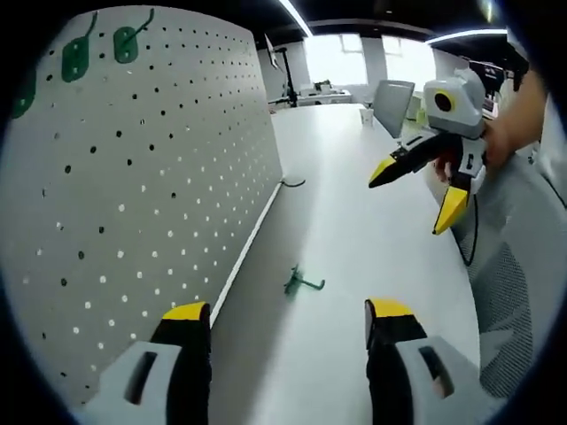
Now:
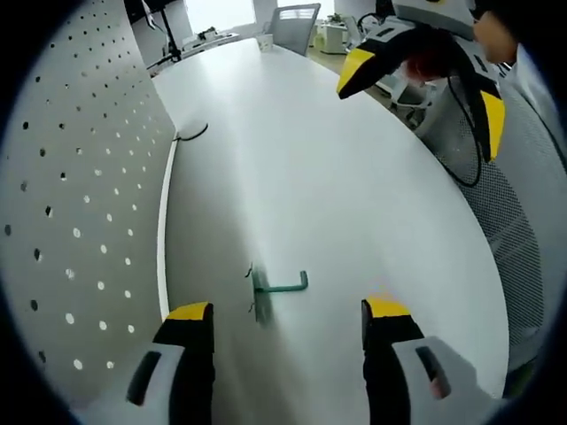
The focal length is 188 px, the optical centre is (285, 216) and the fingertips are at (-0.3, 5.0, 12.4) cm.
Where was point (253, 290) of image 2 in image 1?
[291, 277]
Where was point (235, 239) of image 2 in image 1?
[295, 248]
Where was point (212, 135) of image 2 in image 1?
[307, 188]
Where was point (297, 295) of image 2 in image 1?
[314, 290]
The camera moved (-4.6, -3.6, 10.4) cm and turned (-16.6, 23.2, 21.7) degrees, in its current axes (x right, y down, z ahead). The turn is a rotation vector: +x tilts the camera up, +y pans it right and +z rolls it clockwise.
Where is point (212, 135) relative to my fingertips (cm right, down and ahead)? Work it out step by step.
Same point in image 1: (307, 188)
Lens distortion: too large to triangulate
Depth: about 24.5 cm
Right of the camera: about -11.0 cm
Down from the camera: about -12.1 cm
From the fingertips = (right, down, depth) - fingertips = (-11.0, -12.1, 24.5) - (-0.3, 5.0, 12.4) = (-10.7, -17.1, 12.1) cm
Would the fingertips close on that exact spot? no
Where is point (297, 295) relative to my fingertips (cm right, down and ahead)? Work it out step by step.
Same point in image 1: (314, 290)
Lens distortion: small
With the camera's turn undone = (314, 290) rotated by (16.6, -23.2, -21.7) degrees = (253, 232)
Disparity in y = 232 - 295 = -63 px
Pixels from centre = 232 - 216 = 16 px
Depth = (focal length * move down - pixels from centre * move ahead) / disparity = (188 * (-3.6) - 16 * 10.4) / (-63) = (-676.8 - 166.4) / (-63) = -843.2 / (-63) = 13.4 cm
Right of the camera: about 0.9 cm
Down from the camera: about 6.0 cm
From the fingertips = (right, down, depth) - fingertips = (0.9, 6.0, 13.4) - (-0.3, 5.0, 12.4) = (1.2, 1.0, 1.0) cm
Would the fingertips close on that exact spot? maybe
